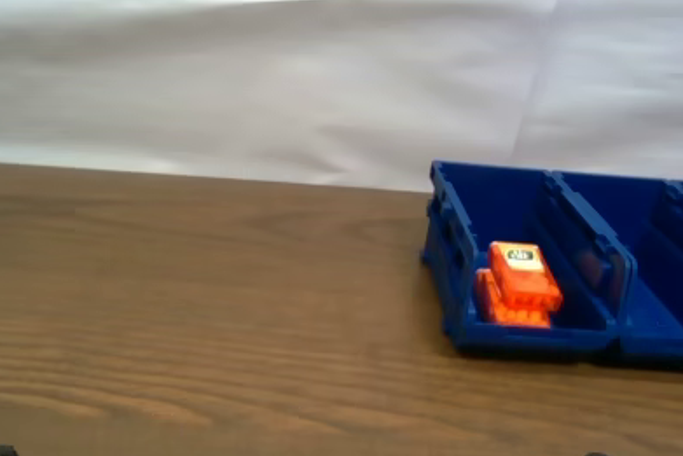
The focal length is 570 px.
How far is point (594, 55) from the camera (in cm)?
54.8
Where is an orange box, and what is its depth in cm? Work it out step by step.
Pixel: (517, 266)
Edges: (493, 276), (552, 276)
Apparent size = 552 - 493 = 59 px
Actual size: about 4.0 cm
Distance = focal length * actual size / apparent size = 570 * 4.0 / 59 = 38.6 cm
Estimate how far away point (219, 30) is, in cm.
55.1
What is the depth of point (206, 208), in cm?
55.3
